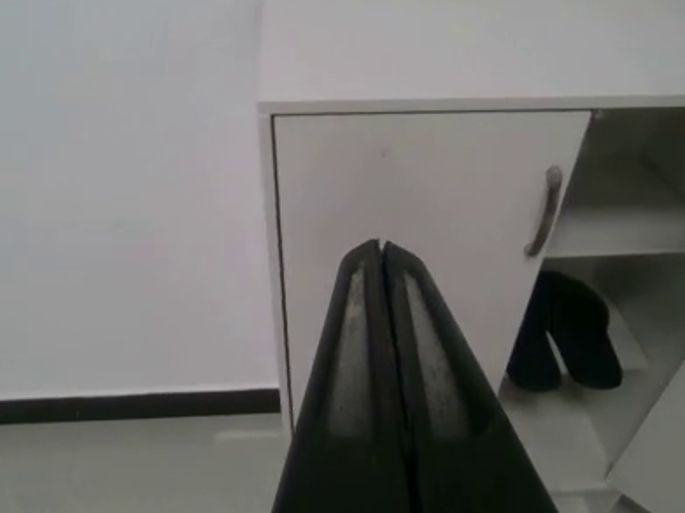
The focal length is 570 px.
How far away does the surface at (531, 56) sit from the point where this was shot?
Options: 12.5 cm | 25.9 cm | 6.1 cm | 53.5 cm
53.5 cm
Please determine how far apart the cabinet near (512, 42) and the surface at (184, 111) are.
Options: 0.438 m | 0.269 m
0.438 m
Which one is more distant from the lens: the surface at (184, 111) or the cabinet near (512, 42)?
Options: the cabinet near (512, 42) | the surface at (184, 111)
the surface at (184, 111)
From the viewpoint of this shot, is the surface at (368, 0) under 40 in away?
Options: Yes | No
Yes
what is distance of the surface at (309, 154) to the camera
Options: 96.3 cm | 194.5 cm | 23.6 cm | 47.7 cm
47.7 cm
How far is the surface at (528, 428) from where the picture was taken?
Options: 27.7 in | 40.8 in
40.8 in
